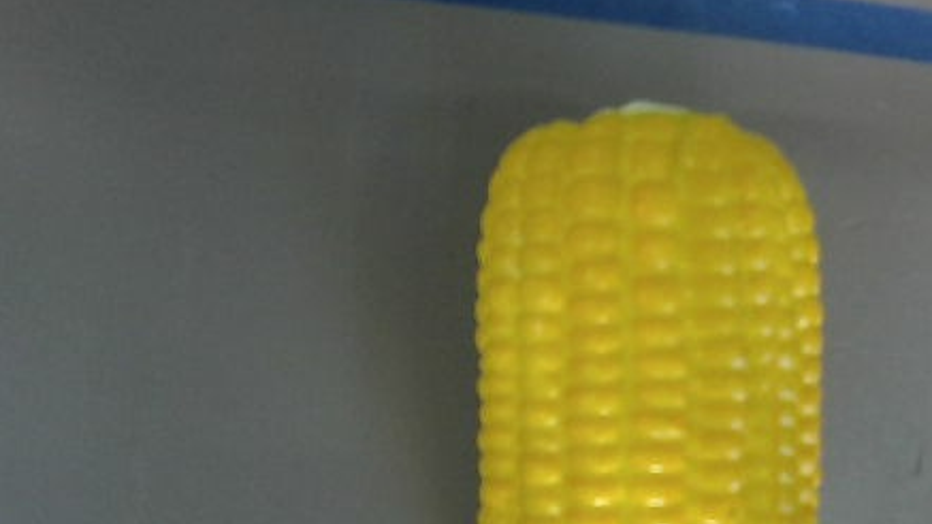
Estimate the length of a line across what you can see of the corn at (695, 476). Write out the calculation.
True span ~ 4.7 cm
Endpoints: (483, 476), (817, 476)
Span in pixels = 817 - 483 = 334 px
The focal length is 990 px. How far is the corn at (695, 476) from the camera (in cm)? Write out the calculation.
Distance = focal length * true span / span in pixels = 990 * 4.7 / 334 = 13.9 cm
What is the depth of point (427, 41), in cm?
16.8
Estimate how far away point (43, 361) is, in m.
0.159
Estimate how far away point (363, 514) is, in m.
0.165
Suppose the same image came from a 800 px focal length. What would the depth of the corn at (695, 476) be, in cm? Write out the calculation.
Distance = focal length * true span / span in pixels = 800 * 4.7 / 334 = 11.3 cm
